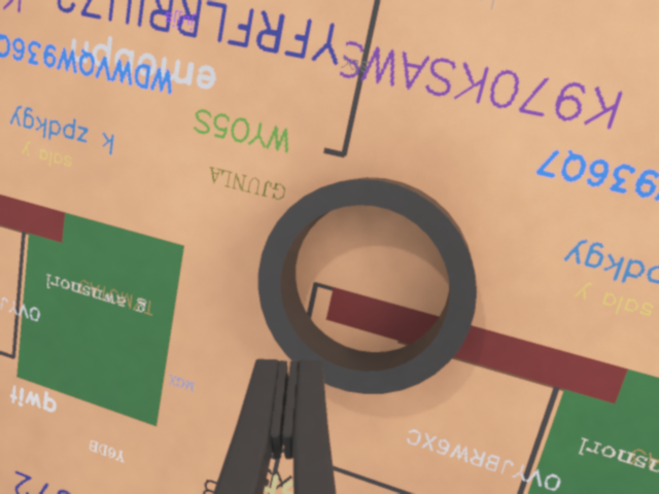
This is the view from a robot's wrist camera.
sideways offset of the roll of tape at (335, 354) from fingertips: right: 1.2 cm
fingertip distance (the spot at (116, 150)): 18.8 cm
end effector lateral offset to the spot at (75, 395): left: 14.3 cm
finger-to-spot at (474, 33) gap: 16.8 cm
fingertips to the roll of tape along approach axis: 7.3 cm
